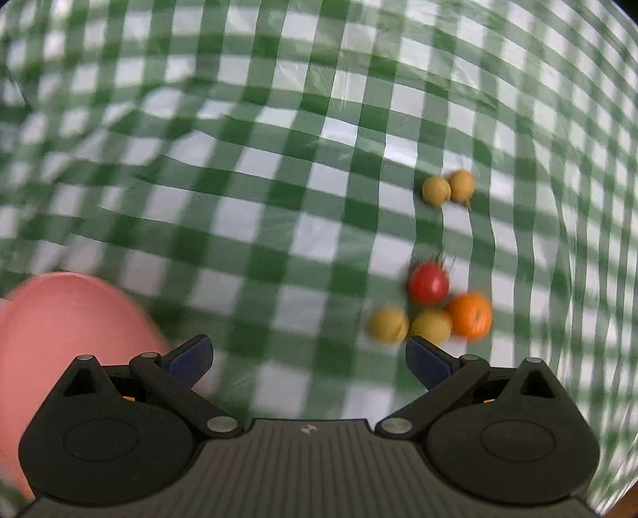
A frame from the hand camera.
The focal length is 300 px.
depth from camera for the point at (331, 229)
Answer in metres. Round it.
Roughly 0.23 m from the viewpoint.
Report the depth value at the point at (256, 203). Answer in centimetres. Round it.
Depth: 22 cm.
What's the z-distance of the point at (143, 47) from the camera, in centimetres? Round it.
It's 22 cm away.
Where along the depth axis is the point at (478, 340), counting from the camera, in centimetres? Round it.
Maybe 21 cm.
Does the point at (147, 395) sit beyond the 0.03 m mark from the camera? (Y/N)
Y.
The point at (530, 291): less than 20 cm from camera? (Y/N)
N.
